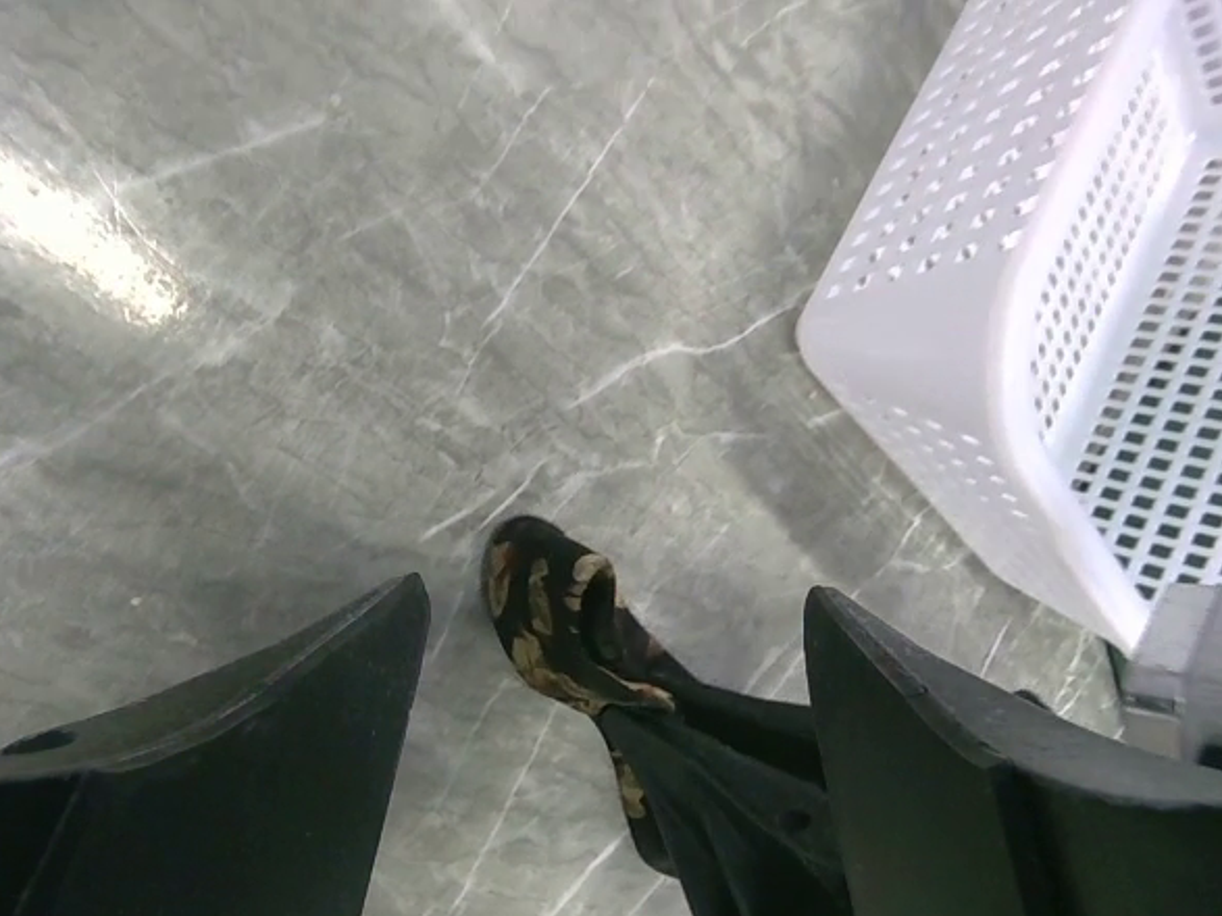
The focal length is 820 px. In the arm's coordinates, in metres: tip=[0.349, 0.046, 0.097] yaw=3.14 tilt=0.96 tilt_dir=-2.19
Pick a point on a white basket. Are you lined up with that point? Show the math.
White basket: at (1150, 273)
Going straight down, the gripper lands at: (420, 532)
Offset right in the picture ≈ 0.390 m
Offset up in the picture ≈ 0.098 m
Picture right, in the arm's axes = (cos(yaw), sin(yaw)) = (cos(3.14), sin(3.14)) = (-1.000, 0.002)
Picture up, in the arm's axes = (-sin(yaw), cos(yaw)) = (-0.002, -1.000)
Move = offset right · picture right + offset up · picture up = 0.390 · (-1.000, 0.002) + 0.098 · (-0.002, -1.000) = (-0.390, -0.097) m
Target = tip + move = (0.349, 0.046) + (-0.390, -0.097) = (-0.041, -0.051) m
Distance to move = √((-0.390)² + (-0.097)²) = 0.402 m
Lined up (within 0.02 m)? 0.402 ≥ 0.02, so no
